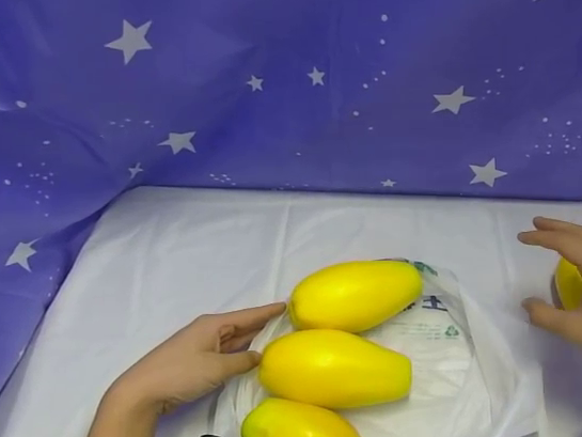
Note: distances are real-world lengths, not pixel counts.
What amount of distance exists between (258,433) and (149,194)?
1.397ft

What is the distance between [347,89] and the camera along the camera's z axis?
0.532 meters

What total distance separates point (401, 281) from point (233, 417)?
0.713 feet

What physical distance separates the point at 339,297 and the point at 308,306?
0.032 meters

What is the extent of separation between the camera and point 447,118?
21.28 inches

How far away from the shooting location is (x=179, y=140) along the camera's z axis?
2.239ft

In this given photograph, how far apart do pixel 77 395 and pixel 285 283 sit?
23.7 centimetres

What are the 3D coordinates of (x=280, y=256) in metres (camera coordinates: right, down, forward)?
(-0.012, 0.052, 0.634)

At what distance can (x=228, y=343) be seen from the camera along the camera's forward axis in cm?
49.1

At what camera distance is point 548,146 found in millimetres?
556

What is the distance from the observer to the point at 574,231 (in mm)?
380

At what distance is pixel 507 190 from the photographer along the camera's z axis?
2.031ft

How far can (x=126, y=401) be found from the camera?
408 millimetres

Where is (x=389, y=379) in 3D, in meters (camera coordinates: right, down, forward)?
(0.088, 0.162, 0.438)

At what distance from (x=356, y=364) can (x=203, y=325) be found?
141 mm

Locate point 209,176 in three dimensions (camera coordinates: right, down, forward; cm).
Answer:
(-10.4, -6.0, 70.4)

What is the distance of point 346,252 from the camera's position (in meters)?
0.621
